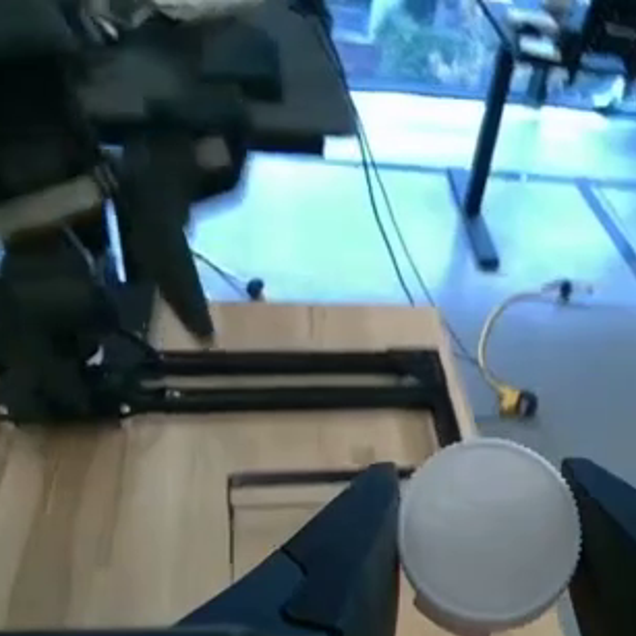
What's the camera depth reading for the white cap located at (487, 514)? 9.1 centimeters
How wide is the white cap located at (487, 514) where the fingers would close on it? 2.5 centimeters
